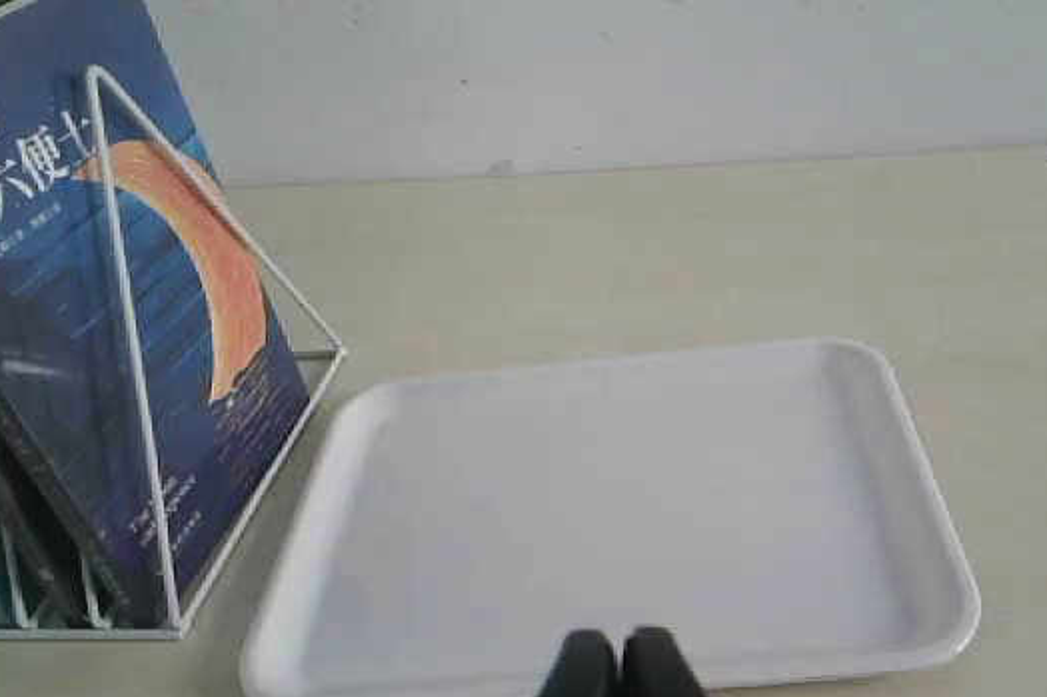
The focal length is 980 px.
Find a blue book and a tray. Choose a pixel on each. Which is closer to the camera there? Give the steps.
Blue book: at (48, 302), depth ~ 34.2 cm
Tray: at (630, 500), depth ~ 40.8 cm
Depths: 34.2 < 40.8
Answer: blue book
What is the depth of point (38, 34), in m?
0.338
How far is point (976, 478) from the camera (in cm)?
40.0
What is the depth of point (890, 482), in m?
0.399
